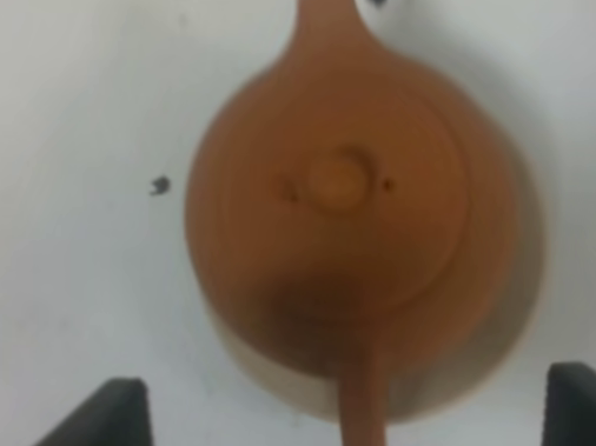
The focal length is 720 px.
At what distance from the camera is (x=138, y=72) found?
0.805ft

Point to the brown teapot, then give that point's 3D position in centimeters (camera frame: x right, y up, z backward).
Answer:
(343, 191), at (1.0, 0.7, -16.2)

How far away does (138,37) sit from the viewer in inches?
9.68

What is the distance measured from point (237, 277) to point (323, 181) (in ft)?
0.10

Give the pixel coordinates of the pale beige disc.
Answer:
[517, 327]

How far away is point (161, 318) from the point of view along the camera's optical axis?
23.7cm

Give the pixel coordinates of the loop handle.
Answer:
(361, 432)

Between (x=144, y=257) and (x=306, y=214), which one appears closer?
(x=306, y=214)

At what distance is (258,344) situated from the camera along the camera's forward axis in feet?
0.57

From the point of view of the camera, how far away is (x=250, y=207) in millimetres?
169

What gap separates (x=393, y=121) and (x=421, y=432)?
104 mm

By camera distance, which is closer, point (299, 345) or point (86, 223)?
point (299, 345)

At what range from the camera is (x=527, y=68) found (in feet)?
0.75

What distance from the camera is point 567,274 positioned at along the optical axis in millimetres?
219

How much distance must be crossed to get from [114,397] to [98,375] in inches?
5.37

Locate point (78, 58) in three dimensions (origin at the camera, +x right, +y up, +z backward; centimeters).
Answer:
(-7.5, 5.6, -24.9)

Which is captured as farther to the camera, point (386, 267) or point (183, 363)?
point (183, 363)

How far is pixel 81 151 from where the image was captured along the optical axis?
0.810ft

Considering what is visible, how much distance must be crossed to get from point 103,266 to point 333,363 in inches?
4.06

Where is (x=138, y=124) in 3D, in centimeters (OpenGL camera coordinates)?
(-5.4, 3.3, -24.5)
